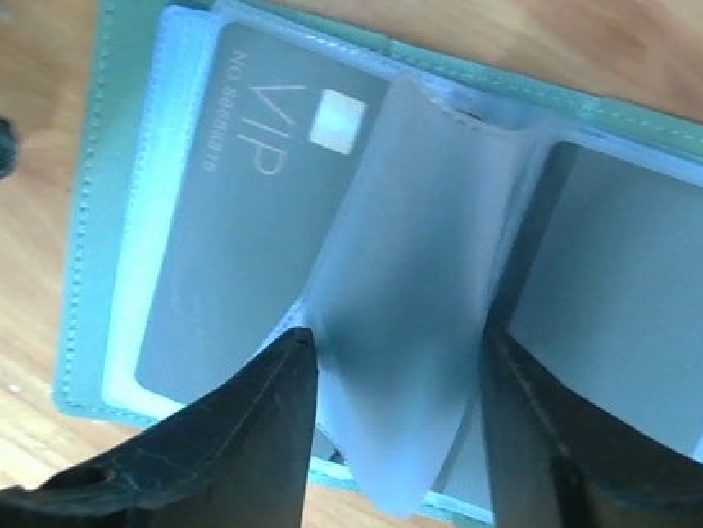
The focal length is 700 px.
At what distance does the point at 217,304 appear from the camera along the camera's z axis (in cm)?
15.6

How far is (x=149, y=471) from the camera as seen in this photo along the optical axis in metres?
0.08

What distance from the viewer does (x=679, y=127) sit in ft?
0.44

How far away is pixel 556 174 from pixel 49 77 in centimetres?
10.9

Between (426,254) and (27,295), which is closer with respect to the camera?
(426,254)

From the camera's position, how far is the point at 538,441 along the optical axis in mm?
85

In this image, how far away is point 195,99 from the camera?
0.14 metres

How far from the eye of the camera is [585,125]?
0.451ft

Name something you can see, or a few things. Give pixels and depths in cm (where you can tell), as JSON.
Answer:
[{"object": "clear plastic leaf", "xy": [400, 304]}, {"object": "grey VIP card", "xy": [243, 228], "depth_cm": 15.0}]

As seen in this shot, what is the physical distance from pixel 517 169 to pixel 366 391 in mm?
56

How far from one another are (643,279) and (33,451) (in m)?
0.15

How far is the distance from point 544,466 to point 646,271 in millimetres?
79

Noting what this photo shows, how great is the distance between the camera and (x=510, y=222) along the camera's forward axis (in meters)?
0.14

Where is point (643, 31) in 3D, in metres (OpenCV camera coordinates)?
(0.057, -0.045, 0.134)

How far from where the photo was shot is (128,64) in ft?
0.49

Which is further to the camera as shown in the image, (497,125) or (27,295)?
(27,295)

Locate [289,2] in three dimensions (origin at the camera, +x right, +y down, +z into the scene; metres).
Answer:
(-0.012, -0.053, 0.143)

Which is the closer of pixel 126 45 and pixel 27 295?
pixel 126 45
